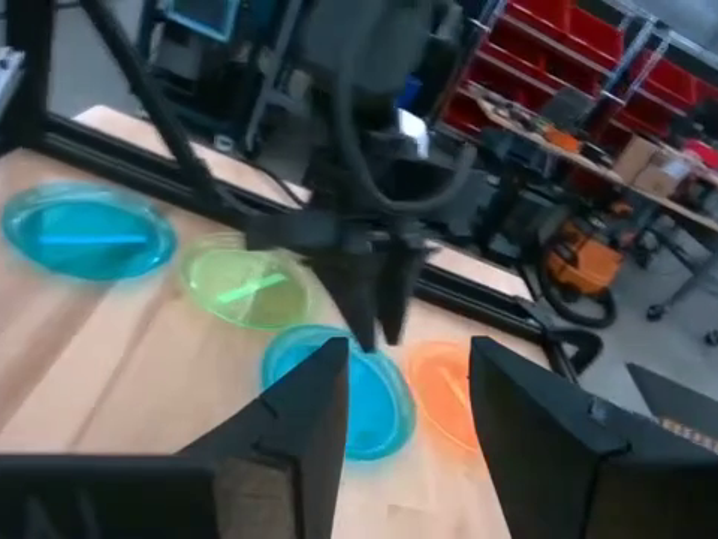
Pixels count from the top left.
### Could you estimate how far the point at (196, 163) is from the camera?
Around 568 millimetres.

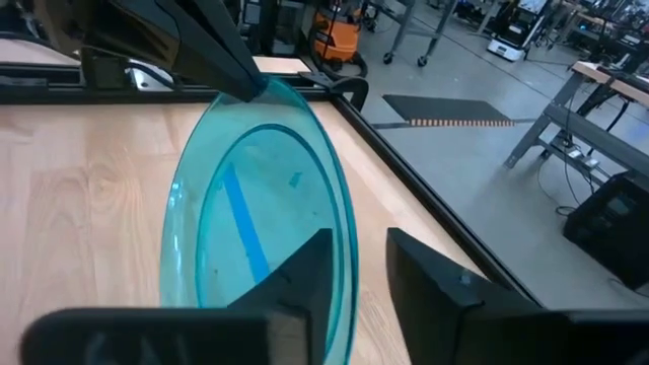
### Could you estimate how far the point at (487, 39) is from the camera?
Around 5650 millimetres.

